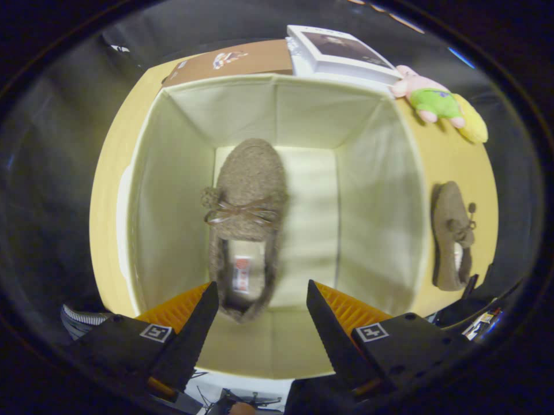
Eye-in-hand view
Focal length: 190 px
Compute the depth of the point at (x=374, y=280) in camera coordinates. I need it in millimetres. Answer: 155
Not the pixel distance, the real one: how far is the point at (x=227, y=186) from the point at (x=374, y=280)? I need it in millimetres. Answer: 192
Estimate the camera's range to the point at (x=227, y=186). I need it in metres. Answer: 0.202
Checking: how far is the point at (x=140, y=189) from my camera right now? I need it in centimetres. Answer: 11.2
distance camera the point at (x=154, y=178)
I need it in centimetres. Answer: 12.9
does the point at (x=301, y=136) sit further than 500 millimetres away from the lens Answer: No
